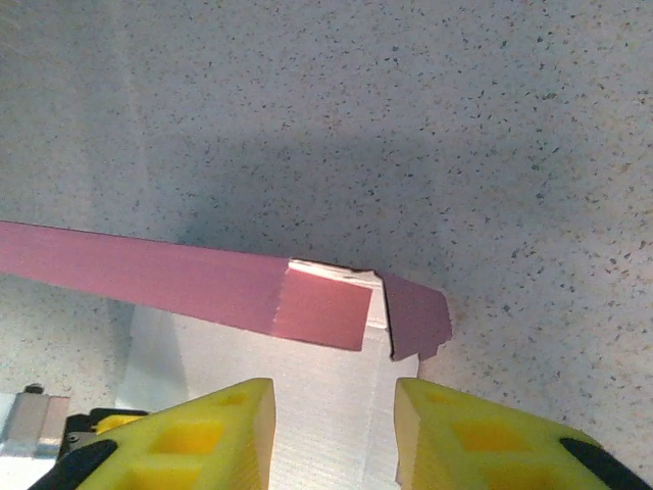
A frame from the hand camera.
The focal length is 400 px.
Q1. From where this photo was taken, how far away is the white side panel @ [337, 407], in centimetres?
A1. 25.7 cm

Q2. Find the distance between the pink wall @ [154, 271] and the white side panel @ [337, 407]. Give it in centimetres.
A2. 15.7 cm

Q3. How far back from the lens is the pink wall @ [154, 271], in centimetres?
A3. 15.5 cm

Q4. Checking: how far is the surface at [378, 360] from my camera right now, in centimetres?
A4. 25.1 cm

